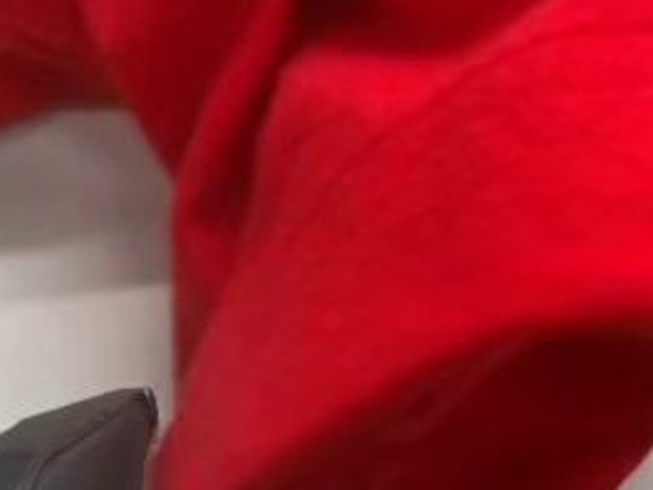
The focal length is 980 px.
**Question:** What depth does the camera see the spot at pixel <565, 436> at?
[A] 8.1 cm
[B] 1.8 cm
[C] 0.9 cm
[D] 3.9 cm
**Answer:** [A] 8.1 cm

**Question:** what depth is the spot at pixel <359, 162> at
[A] 5.0 cm
[B] 7.1 cm
**Answer:** [B] 7.1 cm

**Question:** The spot at pixel <33, 322> and the spot at pixel <587, 92>: which is further from the camera?
[A] the spot at pixel <33, 322>
[B] the spot at pixel <587, 92>
**Answer:** [A] the spot at pixel <33, 322>

**Question:** Am I right that the spot at pixel <570, 48> is closer to the camera than the spot at pixel <122, 357>, or not?
[A] Yes
[B] No
**Answer:** [A] Yes

**Question:** What's the distance to the spot at pixel <421, 219> from the camera position?
[A] 6.5 cm
[B] 3.2 cm
**Answer:** [A] 6.5 cm

